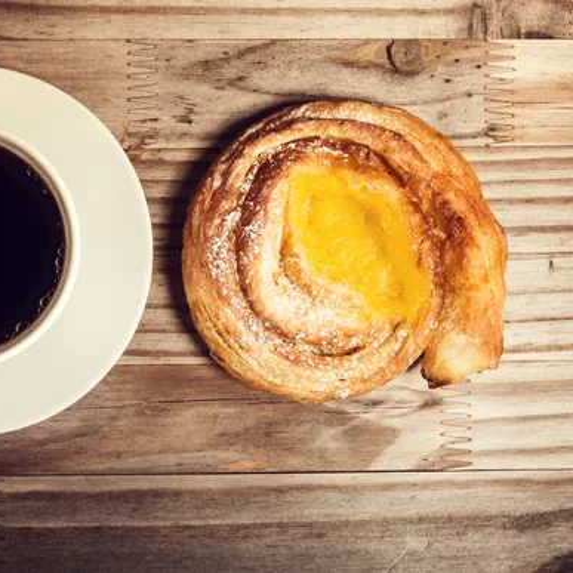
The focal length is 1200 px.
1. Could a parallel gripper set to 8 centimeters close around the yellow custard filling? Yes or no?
Yes.
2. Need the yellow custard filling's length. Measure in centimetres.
About 7.7 centimeters.
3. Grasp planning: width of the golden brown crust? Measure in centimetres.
About 12.9 centimeters.
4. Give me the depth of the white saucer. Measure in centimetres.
About 47.6 centimeters.
